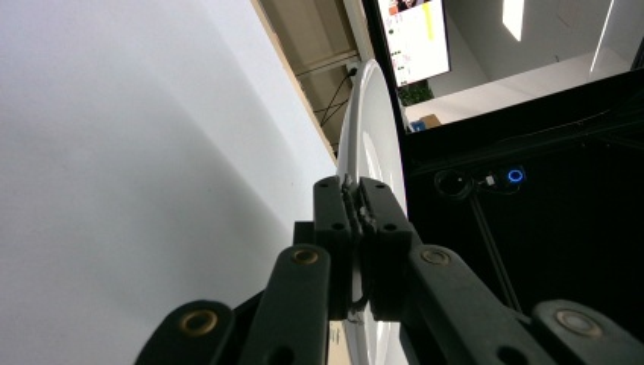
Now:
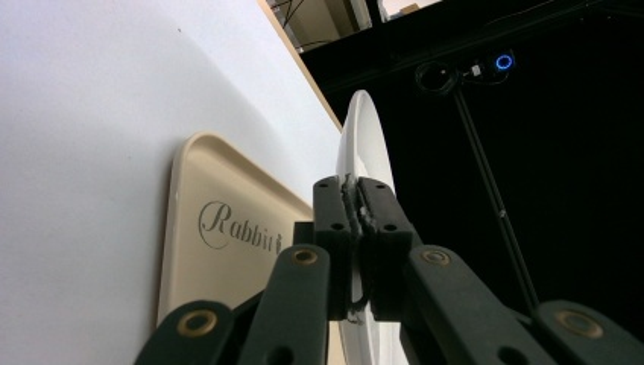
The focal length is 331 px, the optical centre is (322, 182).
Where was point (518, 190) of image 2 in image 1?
[535, 297]
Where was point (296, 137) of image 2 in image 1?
hidden
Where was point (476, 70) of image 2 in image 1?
[490, 180]
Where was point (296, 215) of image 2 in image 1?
hidden
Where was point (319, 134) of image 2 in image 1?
hidden
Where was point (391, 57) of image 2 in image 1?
[412, 162]
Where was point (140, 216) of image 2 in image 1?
hidden
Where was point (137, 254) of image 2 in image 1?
hidden
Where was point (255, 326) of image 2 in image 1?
on the gripper
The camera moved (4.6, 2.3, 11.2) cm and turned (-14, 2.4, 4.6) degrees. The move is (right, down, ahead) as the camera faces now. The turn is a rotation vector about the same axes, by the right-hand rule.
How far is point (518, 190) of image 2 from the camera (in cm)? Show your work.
Match in image 1: (535, 297)
Lens distortion: small
Without the rotation = (535, 297) rotated by (14, -2.4, -4.6) degrees = (512, 195)
Disparity in x = 512 - 518 = -6 px, too small to triangulate
Depth ≈ 100.0 cm
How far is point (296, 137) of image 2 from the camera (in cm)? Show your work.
Match in image 1: hidden, so can't triangulate
Depth ≈ 40.1 cm
